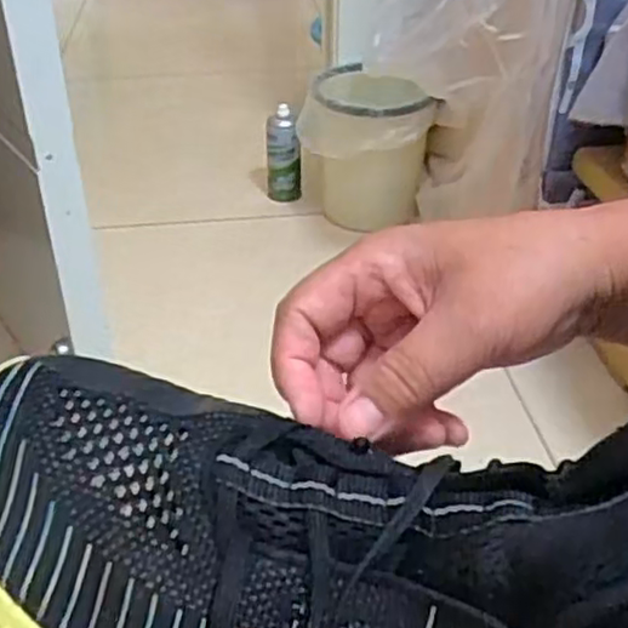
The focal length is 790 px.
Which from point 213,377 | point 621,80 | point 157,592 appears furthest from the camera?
point 213,377

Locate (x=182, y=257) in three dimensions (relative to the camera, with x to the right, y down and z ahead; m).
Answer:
(-0.205, -0.089, 1.212)

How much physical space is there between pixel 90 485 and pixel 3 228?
106.1 cm

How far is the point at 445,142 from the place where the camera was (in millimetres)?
1268

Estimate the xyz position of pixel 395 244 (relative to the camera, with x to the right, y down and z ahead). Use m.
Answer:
(0.029, -0.026, 0.284)

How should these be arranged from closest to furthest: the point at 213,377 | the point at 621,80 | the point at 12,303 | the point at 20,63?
1. the point at 20,63
2. the point at 621,80
3. the point at 213,377
4. the point at 12,303

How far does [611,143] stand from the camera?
0.978 metres

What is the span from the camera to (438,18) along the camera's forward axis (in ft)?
2.923

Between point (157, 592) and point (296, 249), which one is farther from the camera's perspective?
point (296, 249)

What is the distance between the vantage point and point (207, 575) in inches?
8.77

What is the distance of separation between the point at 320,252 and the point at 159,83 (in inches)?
29.95

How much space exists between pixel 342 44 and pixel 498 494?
144.4 centimetres

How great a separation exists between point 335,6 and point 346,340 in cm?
133.8

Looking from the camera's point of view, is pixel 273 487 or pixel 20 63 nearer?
pixel 273 487

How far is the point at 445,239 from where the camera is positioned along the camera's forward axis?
28.3 cm

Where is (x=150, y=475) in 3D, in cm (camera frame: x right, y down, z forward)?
(-4.8, 4.7, 23.4)

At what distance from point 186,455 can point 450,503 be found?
0.264ft

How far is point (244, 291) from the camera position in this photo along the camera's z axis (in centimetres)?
119.2

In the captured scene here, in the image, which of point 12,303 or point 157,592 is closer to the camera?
point 157,592

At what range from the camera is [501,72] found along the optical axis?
3.052ft

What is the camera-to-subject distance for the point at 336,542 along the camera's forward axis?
0.236 metres

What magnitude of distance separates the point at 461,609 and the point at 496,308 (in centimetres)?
9.8

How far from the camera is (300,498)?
237mm
